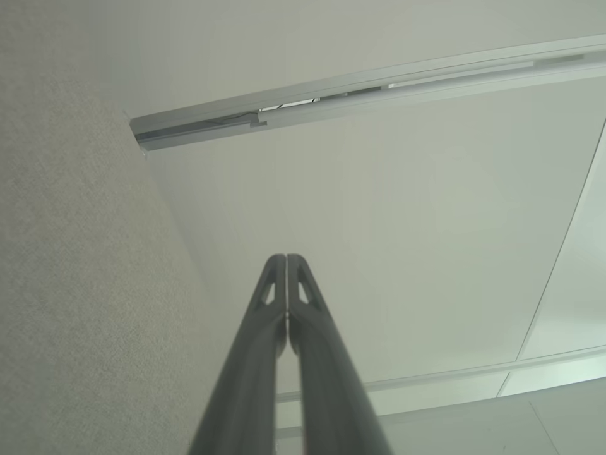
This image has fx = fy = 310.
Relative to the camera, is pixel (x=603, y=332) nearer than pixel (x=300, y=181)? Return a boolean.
False
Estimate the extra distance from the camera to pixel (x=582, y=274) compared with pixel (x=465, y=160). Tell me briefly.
Compared with pixel (x=465, y=160), pixel (x=582, y=274) is farther from the lens by 19.0cm.
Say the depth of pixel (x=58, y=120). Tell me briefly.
The estimated depth of pixel (x=58, y=120) from the camera is 20.9cm.
